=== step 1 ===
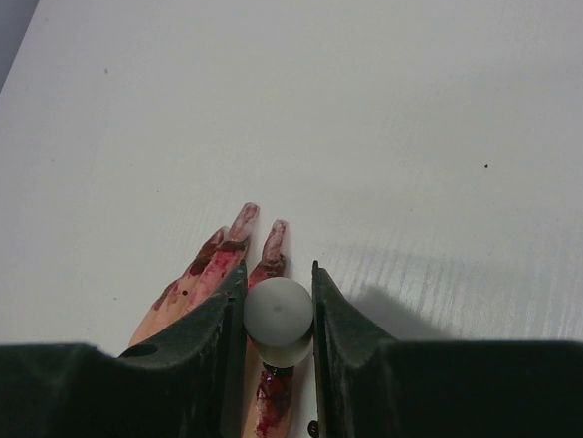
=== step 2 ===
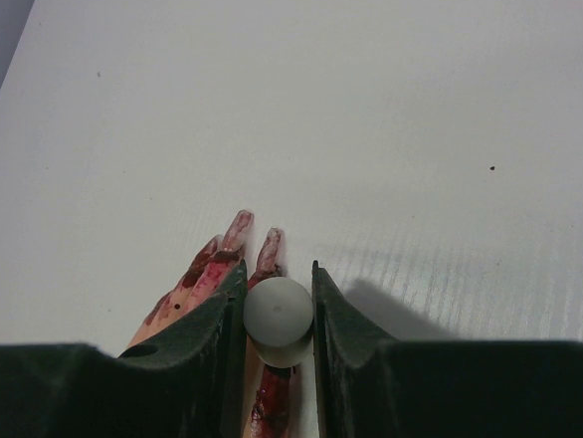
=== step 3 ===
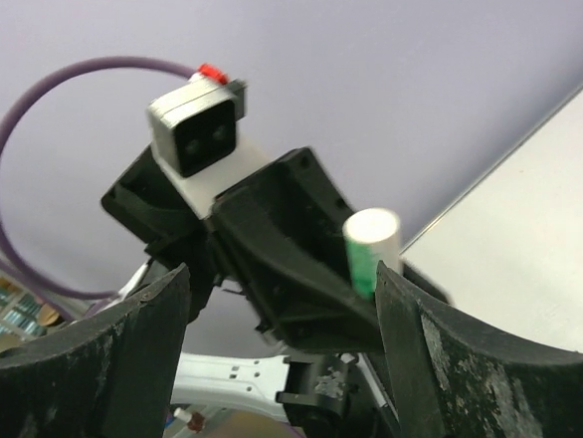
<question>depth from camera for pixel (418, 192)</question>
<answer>28.5 inches</answer>
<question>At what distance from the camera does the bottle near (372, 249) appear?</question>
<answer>6.6 inches</answer>
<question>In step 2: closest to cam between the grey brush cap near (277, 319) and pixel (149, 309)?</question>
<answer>the grey brush cap near (277, 319)</answer>
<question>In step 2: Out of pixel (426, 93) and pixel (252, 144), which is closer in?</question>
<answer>pixel (426, 93)</answer>
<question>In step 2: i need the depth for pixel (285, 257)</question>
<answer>7.1 inches</answer>
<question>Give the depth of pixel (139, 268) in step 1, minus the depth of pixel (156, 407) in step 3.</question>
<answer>5.3 inches</answer>
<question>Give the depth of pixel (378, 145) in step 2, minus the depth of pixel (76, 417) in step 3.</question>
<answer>3.9 inches</answer>
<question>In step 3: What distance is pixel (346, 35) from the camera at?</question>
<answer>23.6 inches</answer>
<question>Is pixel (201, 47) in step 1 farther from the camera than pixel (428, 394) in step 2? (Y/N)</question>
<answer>Y</answer>
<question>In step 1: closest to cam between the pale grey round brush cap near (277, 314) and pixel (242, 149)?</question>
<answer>the pale grey round brush cap near (277, 314)</answer>
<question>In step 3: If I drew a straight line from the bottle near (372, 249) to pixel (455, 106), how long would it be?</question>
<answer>23.7 inches</answer>
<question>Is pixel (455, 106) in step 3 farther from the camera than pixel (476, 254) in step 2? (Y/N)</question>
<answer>Y</answer>
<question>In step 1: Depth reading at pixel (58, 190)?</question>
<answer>13.0 inches</answer>
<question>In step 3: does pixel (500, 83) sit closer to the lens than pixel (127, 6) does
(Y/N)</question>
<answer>N</answer>
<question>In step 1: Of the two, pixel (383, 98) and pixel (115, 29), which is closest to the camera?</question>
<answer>pixel (383, 98)</answer>
